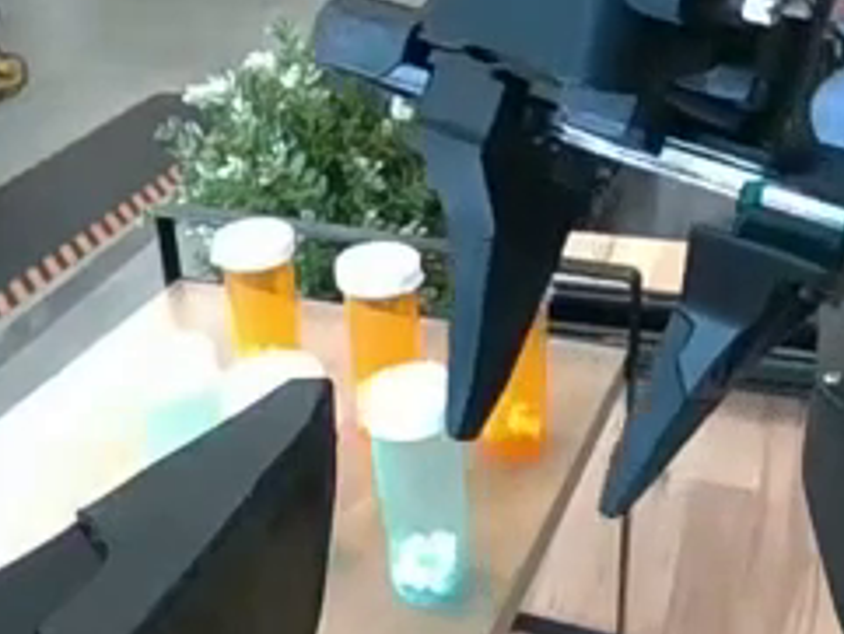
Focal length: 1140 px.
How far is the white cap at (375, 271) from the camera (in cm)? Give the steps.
Physical span ≈ 2.8 cm
Endpoints: (334, 271), (422, 271)
Span in the image = 422 - 334 = 88 px
Depth = focal length × physical span / span in the image = 1140 × 2.8 / 88 = 36.3 cm
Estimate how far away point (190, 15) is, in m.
4.795
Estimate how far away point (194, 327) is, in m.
0.455
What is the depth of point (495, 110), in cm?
26.0
